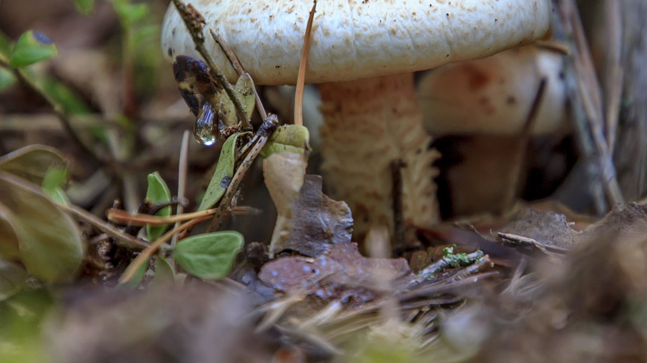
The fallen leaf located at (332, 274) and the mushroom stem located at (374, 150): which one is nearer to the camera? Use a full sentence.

Depth-wise, of the fallen leaf located at (332, 274) and the mushroom stem located at (374, 150), the nearer is the fallen leaf.

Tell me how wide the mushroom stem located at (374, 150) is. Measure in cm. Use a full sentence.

To grasp the mushroom stem located at (374, 150), the gripper must open about 2.7 centimeters.

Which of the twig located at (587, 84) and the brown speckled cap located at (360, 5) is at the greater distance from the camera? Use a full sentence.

Between the brown speckled cap located at (360, 5) and the twig located at (587, 84), the one that lies farther from the camera is the twig.

